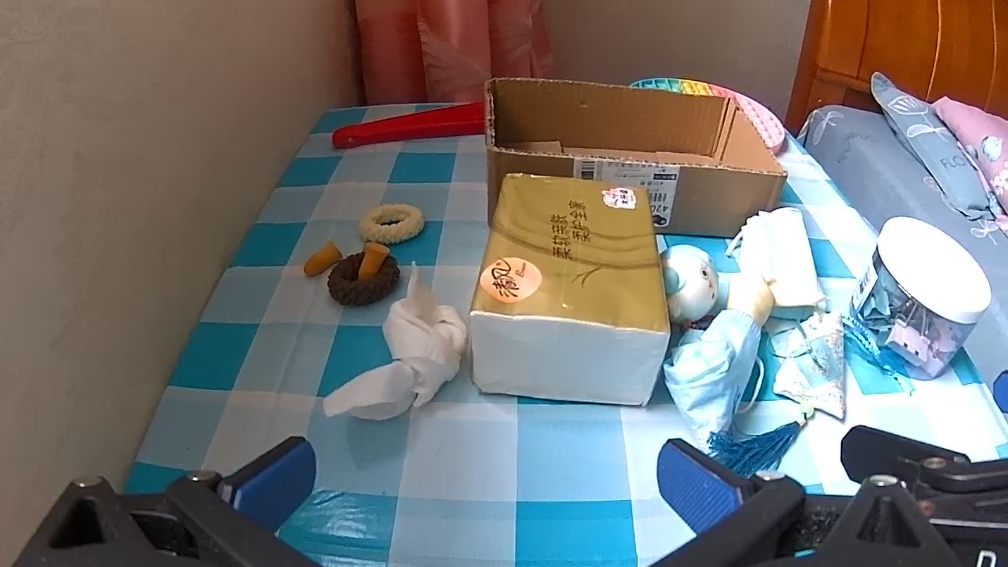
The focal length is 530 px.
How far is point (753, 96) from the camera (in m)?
1.154
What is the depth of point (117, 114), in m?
0.222
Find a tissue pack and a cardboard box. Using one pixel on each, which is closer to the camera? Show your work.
Tissue pack: at (569, 320), depth ~ 23.7 cm
Cardboard box: at (643, 126), depth ~ 44.6 cm
Compare the depths: 23.7 < 44.6
Closer: tissue pack
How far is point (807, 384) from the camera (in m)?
0.262
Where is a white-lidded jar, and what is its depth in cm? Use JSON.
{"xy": [921, 294], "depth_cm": 24.4}
